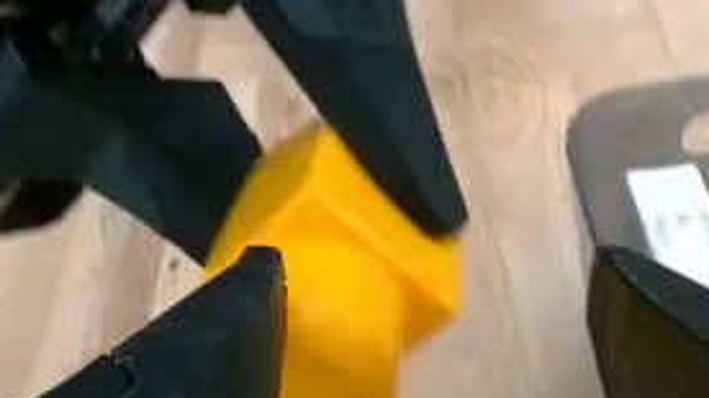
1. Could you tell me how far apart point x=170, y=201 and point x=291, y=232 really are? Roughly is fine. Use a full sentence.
The actual distance between point x=170, y=201 and point x=291, y=232 is close to 0.04 metres.
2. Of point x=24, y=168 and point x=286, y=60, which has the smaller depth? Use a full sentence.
The nearer to the camera, of point x=24, y=168 and point x=286, y=60, is point x=286, y=60.
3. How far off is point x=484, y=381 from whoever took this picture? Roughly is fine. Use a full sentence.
From where the picture was taken, point x=484, y=381 is about 0.29 metres away.
